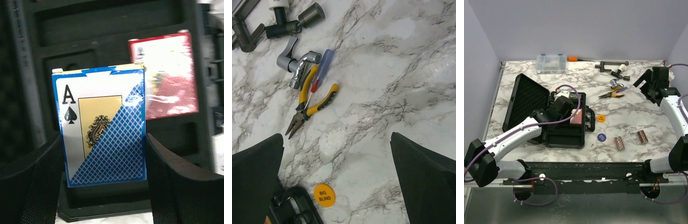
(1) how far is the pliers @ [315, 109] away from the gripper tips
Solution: 0.200 m
